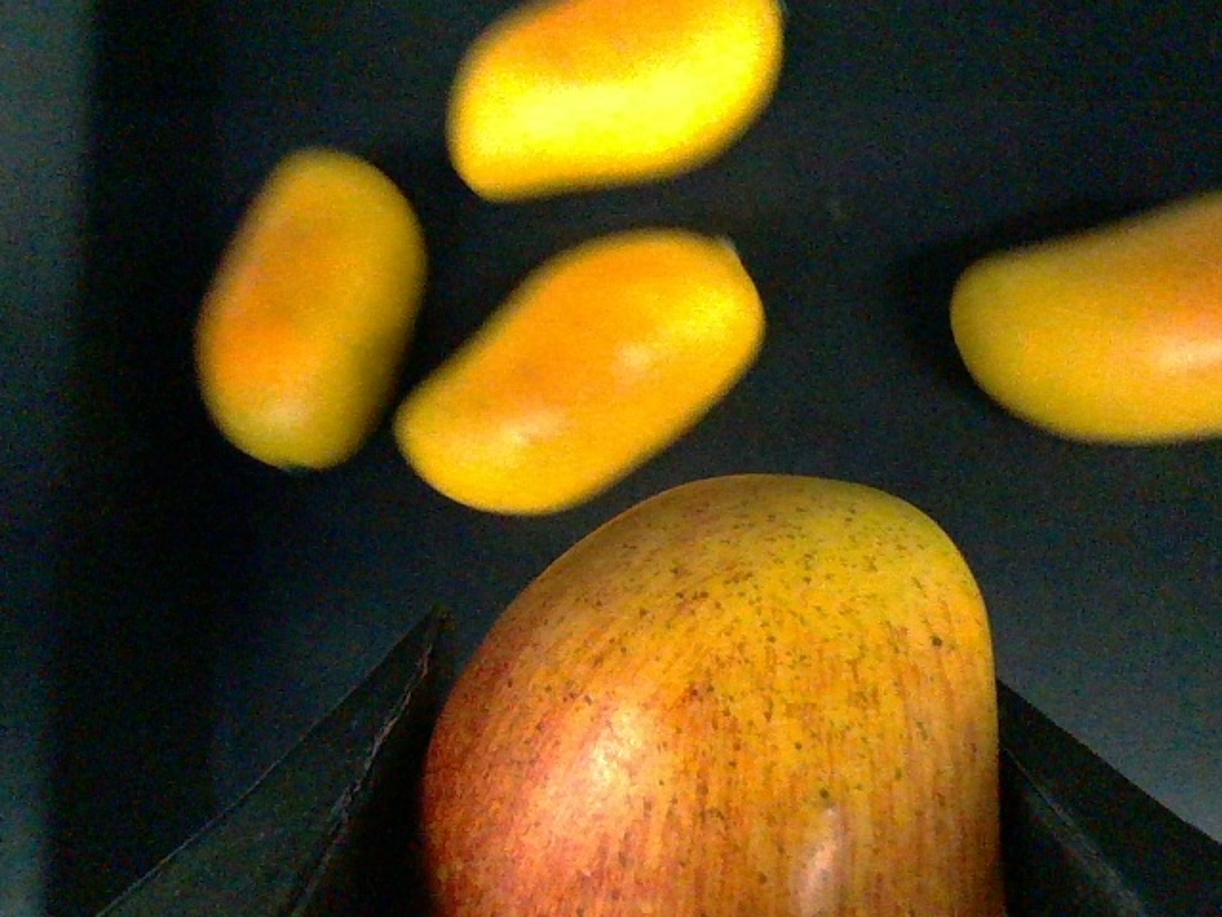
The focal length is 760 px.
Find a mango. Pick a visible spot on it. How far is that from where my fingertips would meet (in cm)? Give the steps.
Where the fingertips would meet: at (671, 638), depth ≈ 10.0 cm
Mango: at (726, 686), depth ≈ 6.3 cm
Ahead = object depth − fingertip depth = 6.3 − 10.0 = -3.7 cm
Right of the fingertips ≈ 0.2 cm
Down from the fingertips ≈ -0.4 cm
Straight-line distance = √(ahead² + right² + down²) = √((-3.7)² + 0.2² + (-0.4)²) = 3.7 cm
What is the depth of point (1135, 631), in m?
0.205
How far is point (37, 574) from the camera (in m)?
0.221
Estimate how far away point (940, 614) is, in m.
0.072
